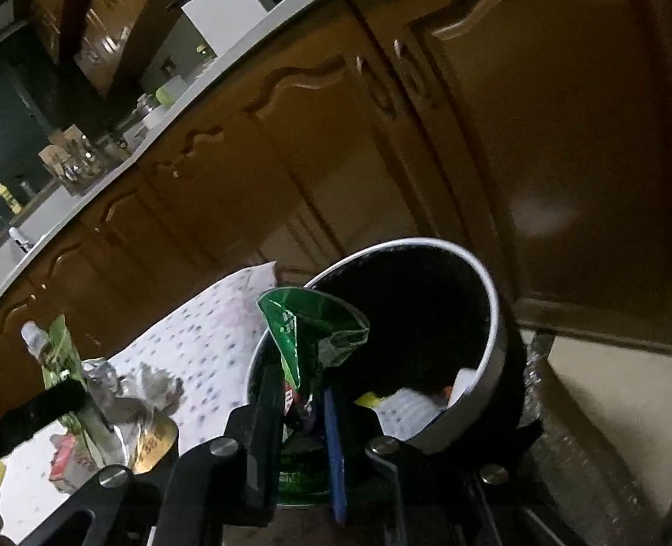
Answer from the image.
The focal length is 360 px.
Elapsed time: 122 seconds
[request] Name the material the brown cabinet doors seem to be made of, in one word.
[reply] Wood
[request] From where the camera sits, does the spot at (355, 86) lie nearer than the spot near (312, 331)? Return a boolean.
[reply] false
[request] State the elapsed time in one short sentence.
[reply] The elapsed time is 122 seconds.
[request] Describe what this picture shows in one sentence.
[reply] A black gripper holds a crumpled, shiny green item over a round black bin with a pale rim in a kitchen, with more litter on a spotted white cloth to the left.
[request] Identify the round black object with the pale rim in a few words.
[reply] A trash bin
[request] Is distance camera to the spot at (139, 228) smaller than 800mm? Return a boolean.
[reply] false
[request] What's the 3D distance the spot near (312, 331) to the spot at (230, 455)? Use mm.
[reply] roughly 54mm
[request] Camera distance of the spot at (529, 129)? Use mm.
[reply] roughly 418mm
